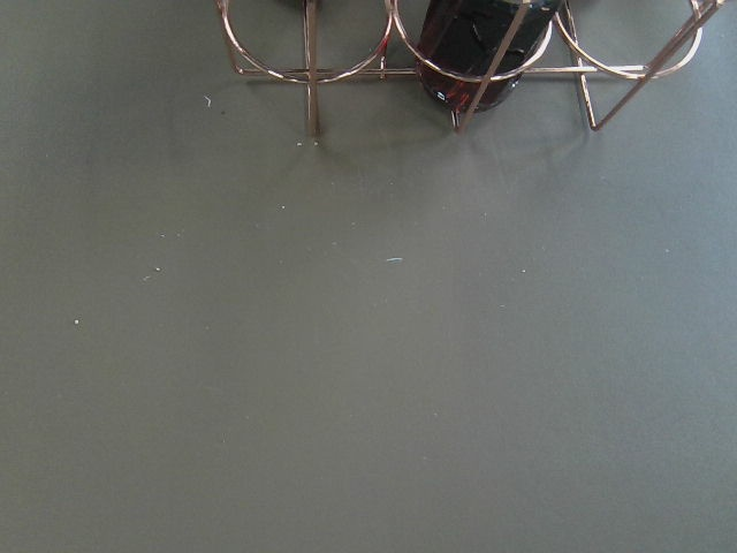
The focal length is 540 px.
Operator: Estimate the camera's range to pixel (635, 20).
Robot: Roughly 37.0 centimetres.
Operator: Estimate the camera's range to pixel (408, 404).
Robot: Roughly 29.2 centimetres.
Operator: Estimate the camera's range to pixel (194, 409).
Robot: Roughly 28.1 centimetres.
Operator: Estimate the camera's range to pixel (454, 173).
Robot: Roughly 32.9 centimetres.
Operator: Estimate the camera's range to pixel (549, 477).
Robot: Roughly 29.1 centimetres.
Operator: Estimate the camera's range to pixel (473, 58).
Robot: Roughly 28.1 centimetres.
